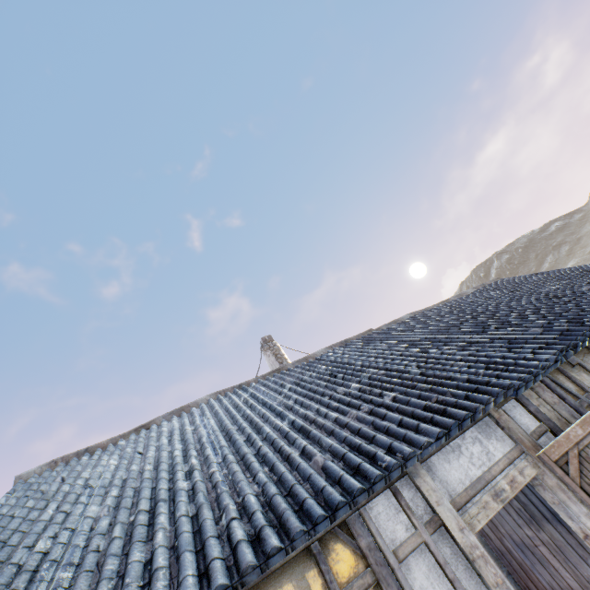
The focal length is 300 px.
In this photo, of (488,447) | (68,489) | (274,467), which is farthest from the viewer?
(68,489)

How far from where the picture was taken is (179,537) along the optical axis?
2.36m

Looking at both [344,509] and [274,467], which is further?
[274,467]

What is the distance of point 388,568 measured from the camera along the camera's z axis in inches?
96.3

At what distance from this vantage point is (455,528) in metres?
2.67

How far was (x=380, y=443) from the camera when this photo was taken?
111 inches

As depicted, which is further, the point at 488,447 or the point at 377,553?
the point at 488,447

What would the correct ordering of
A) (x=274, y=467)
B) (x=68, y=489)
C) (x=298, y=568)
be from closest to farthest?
(x=298, y=568), (x=274, y=467), (x=68, y=489)

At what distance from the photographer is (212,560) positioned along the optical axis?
79.5 inches

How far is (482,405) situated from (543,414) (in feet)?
4.47

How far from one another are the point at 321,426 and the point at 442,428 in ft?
4.41

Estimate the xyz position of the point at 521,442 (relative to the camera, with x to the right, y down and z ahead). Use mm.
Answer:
(2537, 1658, 3307)

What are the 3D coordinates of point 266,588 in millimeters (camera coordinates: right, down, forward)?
(-220, 2298, 2309)

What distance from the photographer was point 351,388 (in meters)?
4.51

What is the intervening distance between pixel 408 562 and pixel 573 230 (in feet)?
345

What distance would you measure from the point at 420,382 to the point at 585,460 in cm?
171

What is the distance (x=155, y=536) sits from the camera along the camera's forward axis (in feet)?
8.09

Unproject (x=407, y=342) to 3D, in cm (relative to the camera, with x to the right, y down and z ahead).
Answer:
(226, 95, 590)

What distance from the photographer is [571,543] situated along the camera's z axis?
12.4 feet

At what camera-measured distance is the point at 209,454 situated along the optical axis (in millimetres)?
3637

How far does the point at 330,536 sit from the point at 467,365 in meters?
2.69

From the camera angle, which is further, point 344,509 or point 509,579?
point 509,579

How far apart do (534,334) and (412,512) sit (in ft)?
10.6
